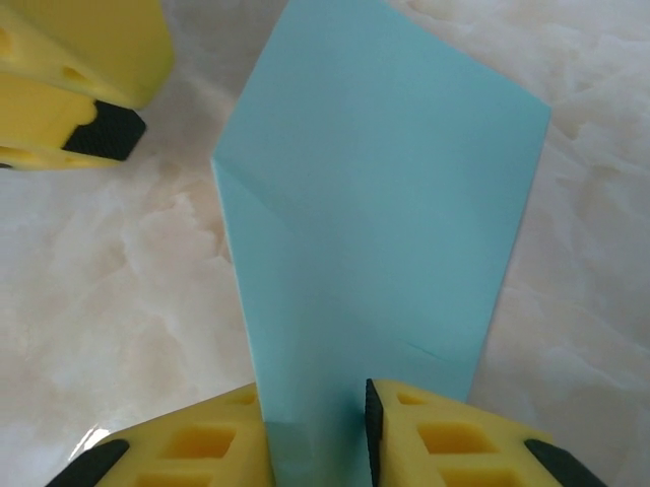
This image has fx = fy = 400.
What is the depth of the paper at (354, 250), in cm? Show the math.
Actual span ≈ 9.1 cm
Opposite edges: (225, 212), (497, 294)
Span in pixels = sqrt((497 - 225)^2 + (294 - 212)^2) = 284 px
Depth = focal length * actual span / span in pixels = 400 * 9.1 / 284 = 12.8 cm
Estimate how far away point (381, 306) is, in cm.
11.9
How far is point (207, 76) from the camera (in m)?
0.17
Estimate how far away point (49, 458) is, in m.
0.12
